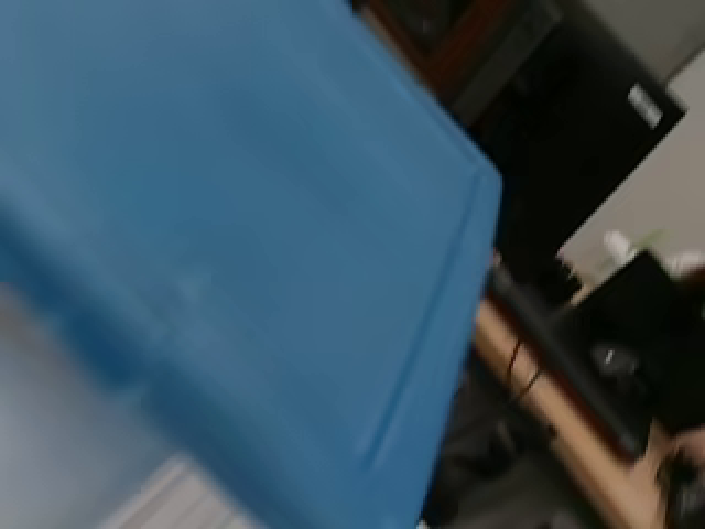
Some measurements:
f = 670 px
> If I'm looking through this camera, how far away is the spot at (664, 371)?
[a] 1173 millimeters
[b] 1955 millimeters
[a]
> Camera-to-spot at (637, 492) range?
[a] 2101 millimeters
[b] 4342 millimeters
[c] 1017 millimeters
[c]
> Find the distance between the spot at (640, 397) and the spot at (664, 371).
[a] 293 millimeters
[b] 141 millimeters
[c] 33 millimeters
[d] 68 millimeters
[d]
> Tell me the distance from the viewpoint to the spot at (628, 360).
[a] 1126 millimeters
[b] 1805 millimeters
[a]
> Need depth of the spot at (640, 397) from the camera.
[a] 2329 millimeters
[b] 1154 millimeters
[b]
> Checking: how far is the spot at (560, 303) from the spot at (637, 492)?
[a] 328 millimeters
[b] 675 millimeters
[a]
